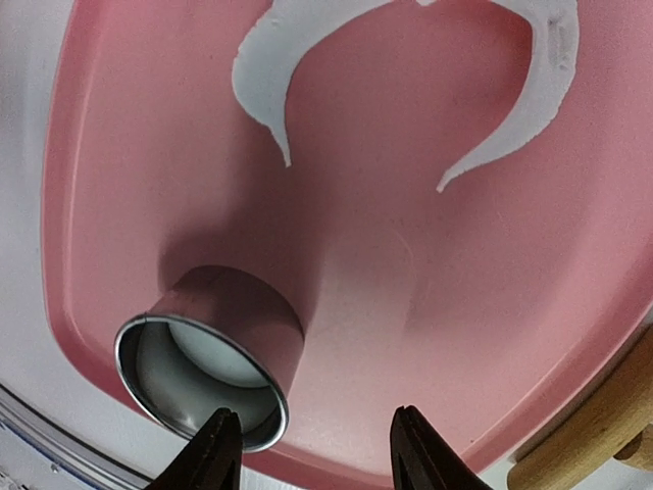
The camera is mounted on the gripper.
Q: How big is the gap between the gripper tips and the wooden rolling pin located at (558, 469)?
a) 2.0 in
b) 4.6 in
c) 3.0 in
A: b
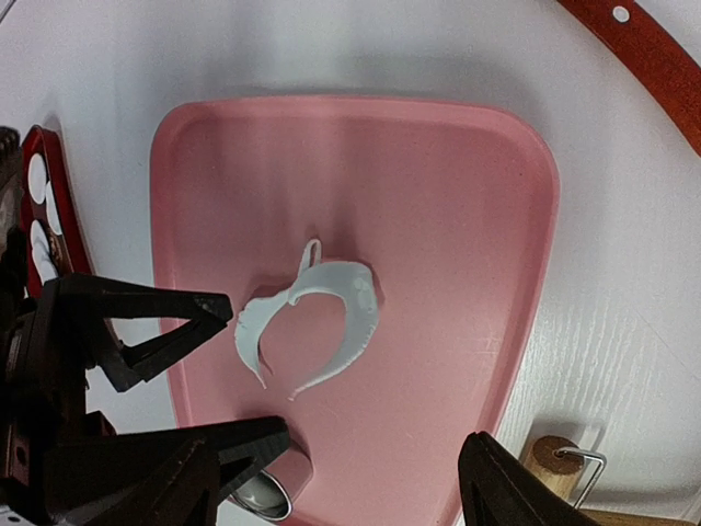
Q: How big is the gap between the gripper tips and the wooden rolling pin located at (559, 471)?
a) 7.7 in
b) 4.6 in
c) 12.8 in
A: b
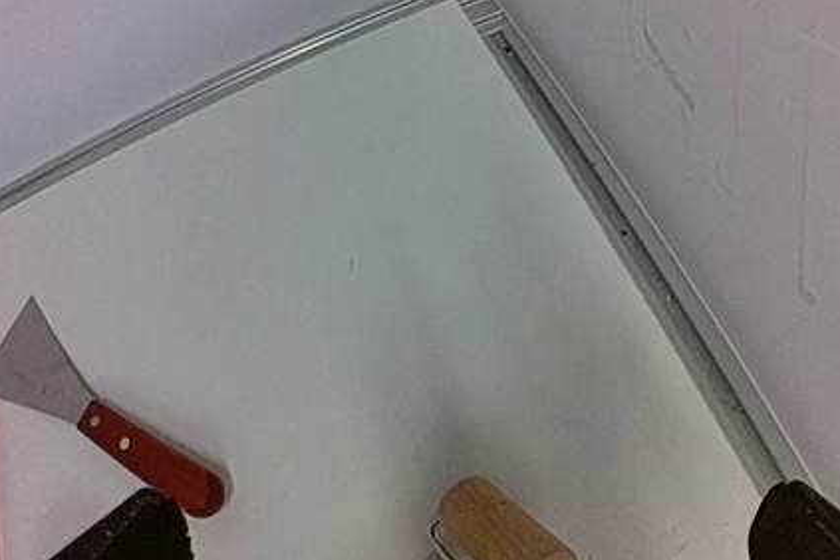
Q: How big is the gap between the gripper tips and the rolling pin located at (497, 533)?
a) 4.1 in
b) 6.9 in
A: b
